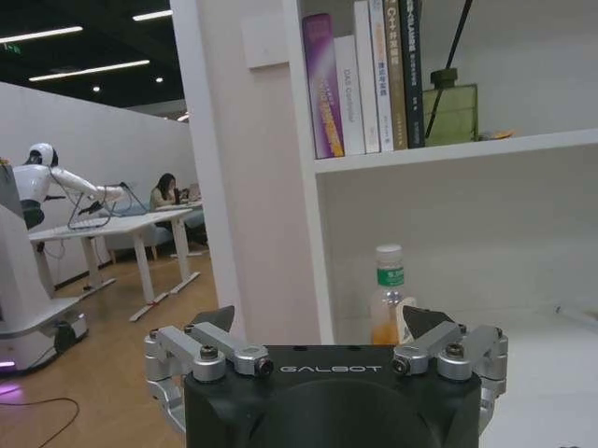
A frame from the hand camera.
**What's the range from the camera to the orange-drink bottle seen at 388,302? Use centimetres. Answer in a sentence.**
Seen from the camera, the orange-drink bottle seen at 388,302 lies at a depth of 55.2 centimetres.

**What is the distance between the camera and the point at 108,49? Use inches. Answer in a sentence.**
From the lens, the point at 108,49 is about 214.2 inches away.

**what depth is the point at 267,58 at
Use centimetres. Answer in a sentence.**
The distance between the lens and the point at 267,58 is 71.1 centimetres.

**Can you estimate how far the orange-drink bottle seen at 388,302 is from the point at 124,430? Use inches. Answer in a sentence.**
From the point at 124,430 to the orange-drink bottle seen at 388,302 it is 65.0 inches.

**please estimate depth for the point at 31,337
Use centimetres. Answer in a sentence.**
The depth of the point at 31,337 is 225.2 centimetres.

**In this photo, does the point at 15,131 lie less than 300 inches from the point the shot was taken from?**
Yes

